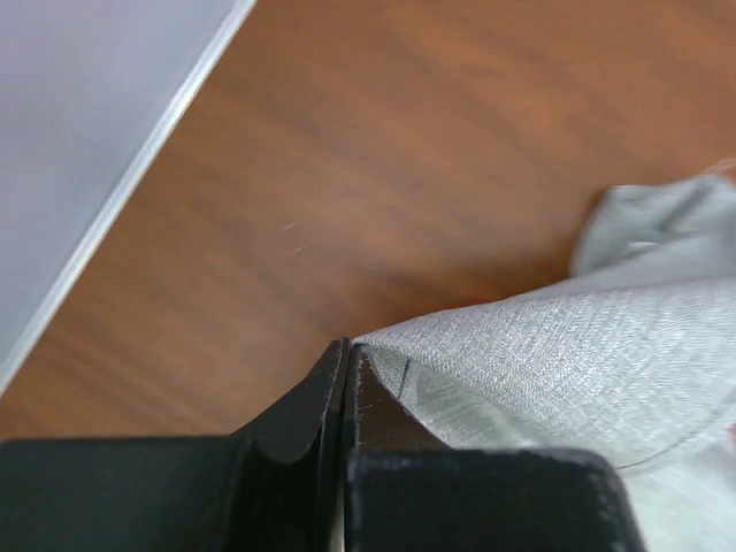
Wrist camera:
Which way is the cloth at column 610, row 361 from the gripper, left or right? right
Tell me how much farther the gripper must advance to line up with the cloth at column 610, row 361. 19 mm
